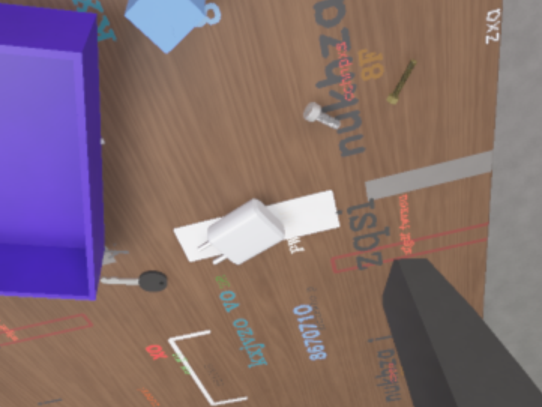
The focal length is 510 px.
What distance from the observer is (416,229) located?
410 mm

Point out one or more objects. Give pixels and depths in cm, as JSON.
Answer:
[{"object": "plug", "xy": [243, 233], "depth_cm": 36.8}, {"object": "cube", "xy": [165, 5], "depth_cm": 24.4}, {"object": "key", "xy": [144, 281], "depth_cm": 41.4}, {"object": "bolt", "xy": [320, 116], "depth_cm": 32.1}]

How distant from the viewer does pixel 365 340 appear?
507mm

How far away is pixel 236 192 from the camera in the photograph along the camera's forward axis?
1.199 ft

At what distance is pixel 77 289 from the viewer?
13.87 inches

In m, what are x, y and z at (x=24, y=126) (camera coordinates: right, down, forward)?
(-0.155, -0.048, 0.306)

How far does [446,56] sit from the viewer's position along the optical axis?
0.314m

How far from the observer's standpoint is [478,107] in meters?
0.341

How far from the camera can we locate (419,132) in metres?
0.349

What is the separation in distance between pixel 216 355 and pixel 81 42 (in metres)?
0.350

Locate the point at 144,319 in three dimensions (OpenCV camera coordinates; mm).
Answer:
(-115, 105, 453)

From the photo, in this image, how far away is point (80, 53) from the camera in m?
0.233
